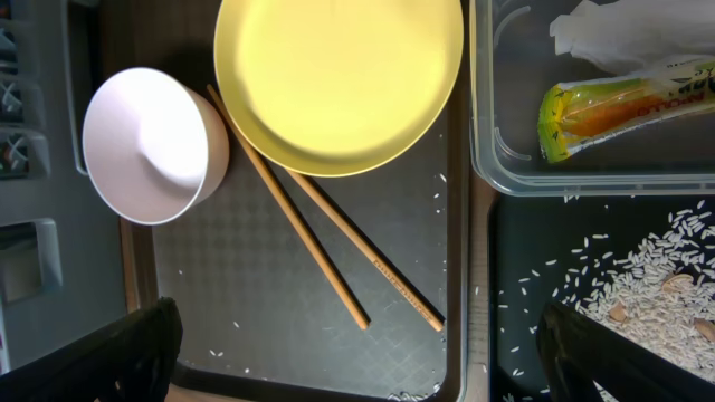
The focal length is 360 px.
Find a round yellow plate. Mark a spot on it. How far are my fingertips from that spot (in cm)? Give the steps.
Where the fingertips would meet: at (353, 332), depth ~ 9.5 cm
Round yellow plate: at (336, 67), depth ~ 27.6 cm
Forward = object depth - fingertip depth = 27.6 - 9.5 = 18.1 cm
Right of the fingertips ~ -1.3 cm
Down from the fingertips ~ -13.5 cm
Distance = sqrt(forward**2 + right**2 + down**2) = sqrt(18.1**2 + (-1.3)**2 + (-13.5)**2) = 22.6 cm
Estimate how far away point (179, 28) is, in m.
0.309
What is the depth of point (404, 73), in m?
0.263
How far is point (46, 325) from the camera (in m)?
0.295
